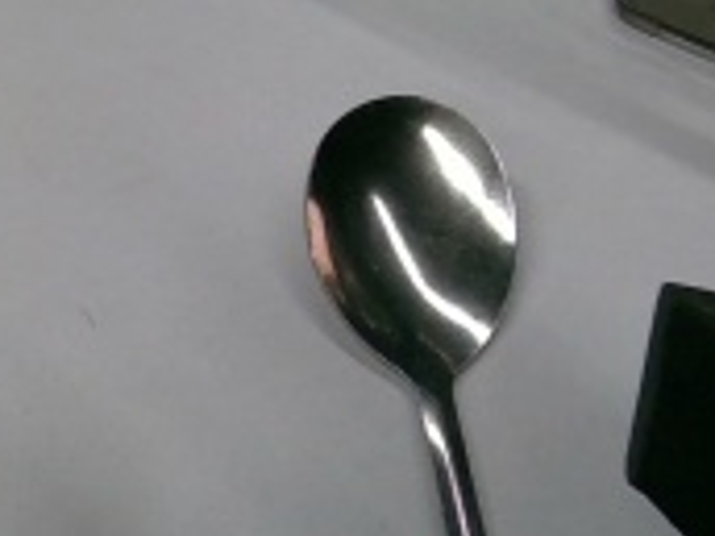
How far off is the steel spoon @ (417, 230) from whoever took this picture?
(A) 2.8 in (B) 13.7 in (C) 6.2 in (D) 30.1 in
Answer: C
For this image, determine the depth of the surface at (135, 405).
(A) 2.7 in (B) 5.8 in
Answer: B
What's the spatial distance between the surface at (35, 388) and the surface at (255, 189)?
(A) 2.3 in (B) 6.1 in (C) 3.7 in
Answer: A
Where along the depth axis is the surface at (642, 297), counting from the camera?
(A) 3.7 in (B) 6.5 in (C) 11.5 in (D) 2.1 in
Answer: B
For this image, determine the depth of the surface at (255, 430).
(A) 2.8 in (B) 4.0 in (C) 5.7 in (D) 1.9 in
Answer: C
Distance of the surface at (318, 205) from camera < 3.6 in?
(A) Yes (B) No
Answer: B
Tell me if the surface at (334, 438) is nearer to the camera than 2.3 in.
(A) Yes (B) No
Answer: B
